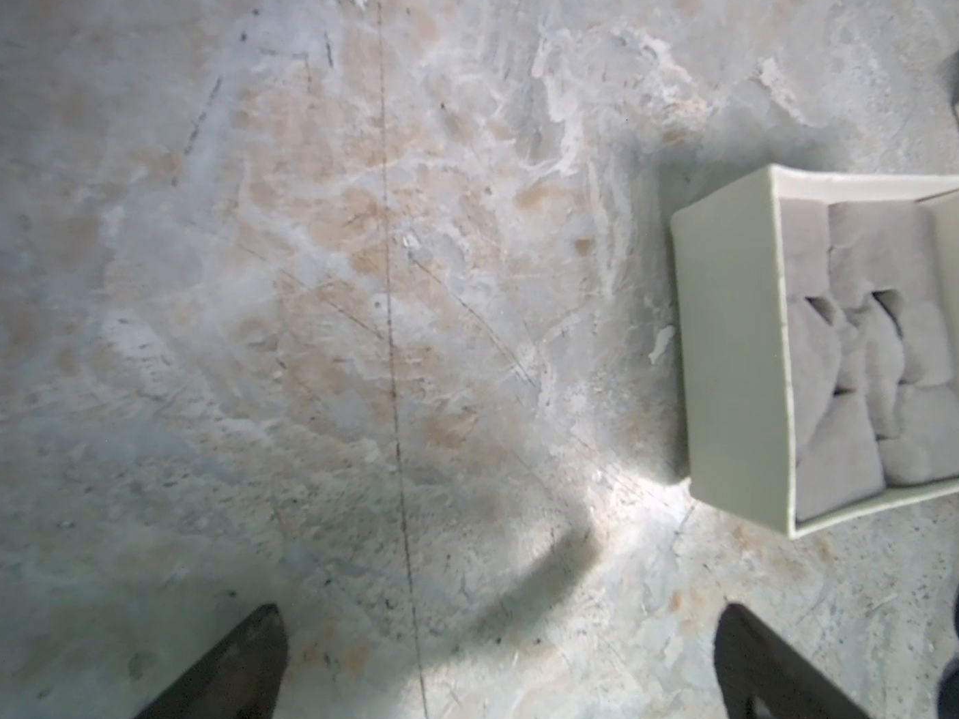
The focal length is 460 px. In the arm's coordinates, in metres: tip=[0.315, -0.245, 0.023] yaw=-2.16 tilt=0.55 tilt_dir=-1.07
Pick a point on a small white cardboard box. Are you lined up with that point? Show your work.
Small white cardboard box: at (711, 295)
Going straight down, the gripper lands at: (484, 585)
Error right in the picture ≈ 0.052 m
Error up in the picture ≈ 0.065 m
Picture right, in the arm's axes = (cos(yaw), sin(yaw)) = (cos(-2.16), sin(-2.16)) = (-0.556, -0.831)
Picture up, in the arm's axes = (-sin(yaw), cos(yaw)) = (0.831, -0.556)
Move = error right × picture right + error up × picture up = 0.052 × (-0.556, -0.831) + 0.065 × (0.831, -0.556) = (0.025, -0.079) m
Goal = tip + move = (0.315, -0.245) + (0.025, -0.079) = (0.340, -0.324) m
Distance to move = √(0.025² + (-0.079)²) = 0.083 m
Lined up (within 0.02 m)? 0.083 ≥ 0.02, so no
